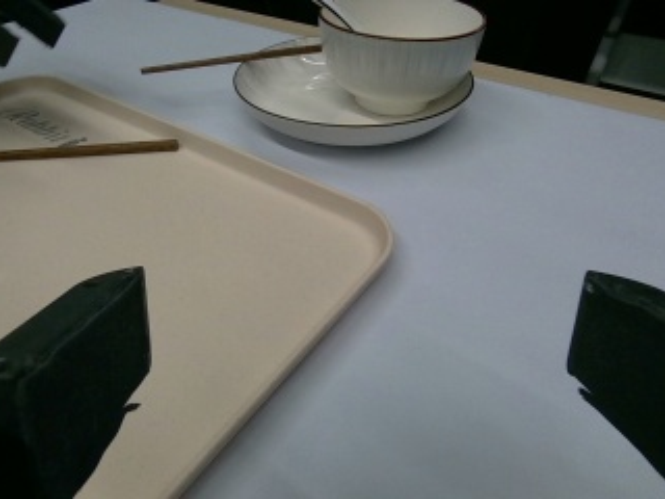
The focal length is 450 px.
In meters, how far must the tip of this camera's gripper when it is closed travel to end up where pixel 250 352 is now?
0.099

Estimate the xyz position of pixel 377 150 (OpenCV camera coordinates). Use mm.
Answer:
(31, -69, 319)

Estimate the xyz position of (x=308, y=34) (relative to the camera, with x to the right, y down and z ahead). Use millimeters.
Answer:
(-26, -232, 484)

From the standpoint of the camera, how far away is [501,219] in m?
0.267

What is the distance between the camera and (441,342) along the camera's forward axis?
0.673 ft

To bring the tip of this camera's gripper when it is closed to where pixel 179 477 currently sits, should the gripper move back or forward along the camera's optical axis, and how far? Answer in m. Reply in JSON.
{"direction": "forward", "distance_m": 0.036}

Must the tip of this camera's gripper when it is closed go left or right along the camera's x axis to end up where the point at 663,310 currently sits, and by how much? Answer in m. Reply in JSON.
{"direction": "right", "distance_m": 0.050}

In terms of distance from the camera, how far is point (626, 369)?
81mm

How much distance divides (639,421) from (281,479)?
12.0 centimetres

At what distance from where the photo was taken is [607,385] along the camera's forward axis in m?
0.085

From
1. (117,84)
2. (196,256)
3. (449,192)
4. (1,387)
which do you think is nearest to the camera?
(1,387)

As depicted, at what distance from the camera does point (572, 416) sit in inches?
7.11

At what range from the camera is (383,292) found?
22.6 centimetres

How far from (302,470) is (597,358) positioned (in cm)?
11.5

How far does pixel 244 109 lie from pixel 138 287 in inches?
12.19

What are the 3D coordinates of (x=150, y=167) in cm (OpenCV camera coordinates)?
(-12.2, -5.5, 29.6)

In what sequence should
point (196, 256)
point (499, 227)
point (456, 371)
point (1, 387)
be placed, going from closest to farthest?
point (1, 387)
point (456, 371)
point (196, 256)
point (499, 227)

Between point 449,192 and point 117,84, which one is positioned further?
point 117,84

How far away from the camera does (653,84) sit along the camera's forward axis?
1.317 metres

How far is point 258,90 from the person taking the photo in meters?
0.355

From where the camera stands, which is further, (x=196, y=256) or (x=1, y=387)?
(x=196, y=256)

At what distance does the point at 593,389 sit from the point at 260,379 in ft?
0.423

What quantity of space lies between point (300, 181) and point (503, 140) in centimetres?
15.8

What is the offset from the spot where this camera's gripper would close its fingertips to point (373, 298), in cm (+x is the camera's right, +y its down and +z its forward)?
(1.6, 1.7, 11.0)

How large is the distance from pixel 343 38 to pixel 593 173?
185 mm

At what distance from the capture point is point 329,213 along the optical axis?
0.262m

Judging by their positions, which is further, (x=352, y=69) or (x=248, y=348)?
(x=352, y=69)
